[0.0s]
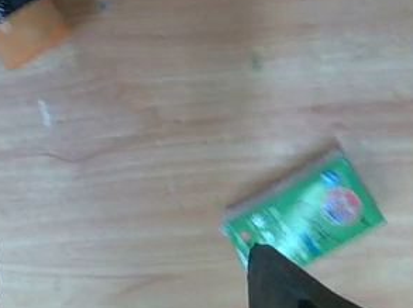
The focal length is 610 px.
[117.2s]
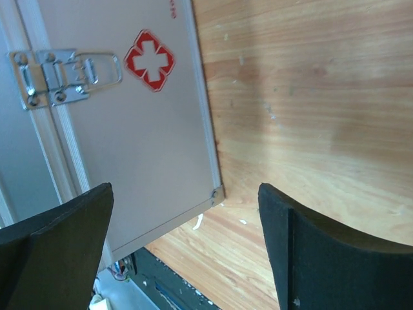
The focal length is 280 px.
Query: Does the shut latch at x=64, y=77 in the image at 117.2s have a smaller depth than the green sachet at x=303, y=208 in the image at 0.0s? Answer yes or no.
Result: Yes
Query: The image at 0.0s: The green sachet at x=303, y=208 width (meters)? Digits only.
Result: 0.035
